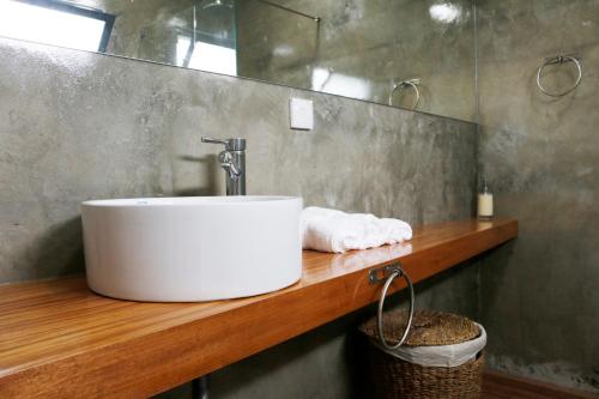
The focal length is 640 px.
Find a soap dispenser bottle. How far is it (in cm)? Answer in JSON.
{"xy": [485, 201], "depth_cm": 249.7}
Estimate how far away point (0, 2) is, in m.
1.23
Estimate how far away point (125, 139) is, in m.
1.36
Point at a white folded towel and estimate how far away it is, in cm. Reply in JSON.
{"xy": [349, 230], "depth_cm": 154.9}
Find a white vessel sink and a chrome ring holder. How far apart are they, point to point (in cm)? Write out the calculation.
White vessel sink: at (192, 247), depth: about 109.4 cm
Chrome ring holder: at (381, 303), depth: about 140.5 cm
Offset across the image: about 39.3 cm
Depth offset = 140.5 - 109.4 = 31.1 cm
Total distance = sqrt(offset across the image^2 + depth offset^2) = sqrt(39.3^2 + 31.1^2) = 50.1 cm
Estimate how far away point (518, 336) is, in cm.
256.3
